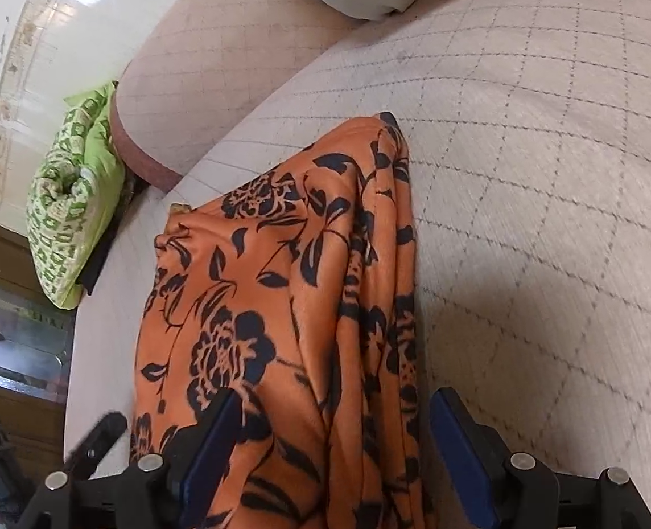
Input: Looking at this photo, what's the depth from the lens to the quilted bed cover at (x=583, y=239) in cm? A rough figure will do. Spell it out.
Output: Eleven centimetres
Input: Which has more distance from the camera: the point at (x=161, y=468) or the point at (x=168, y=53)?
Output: The point at (x=168, y=53)
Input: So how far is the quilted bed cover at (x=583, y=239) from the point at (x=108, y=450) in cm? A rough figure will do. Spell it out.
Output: Thirty centimetres
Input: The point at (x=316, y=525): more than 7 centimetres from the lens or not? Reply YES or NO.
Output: YES
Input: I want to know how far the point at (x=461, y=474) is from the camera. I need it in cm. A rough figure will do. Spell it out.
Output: Seven centimetres
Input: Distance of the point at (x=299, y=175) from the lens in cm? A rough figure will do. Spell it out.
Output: Nineteen centimetres
